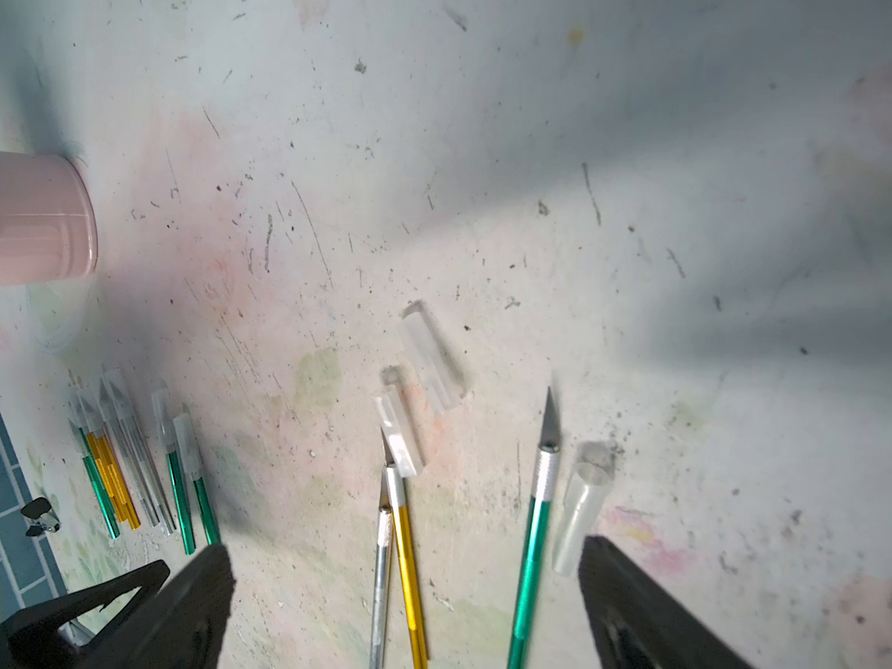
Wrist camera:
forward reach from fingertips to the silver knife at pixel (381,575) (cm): 7.4
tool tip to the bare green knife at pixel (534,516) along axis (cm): 4.7
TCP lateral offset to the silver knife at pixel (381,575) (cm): left 0.9
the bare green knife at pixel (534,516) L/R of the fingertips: right
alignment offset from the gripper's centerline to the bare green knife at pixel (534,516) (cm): right 5.4 and down 4.2
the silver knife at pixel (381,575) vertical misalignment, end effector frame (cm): down 11.8
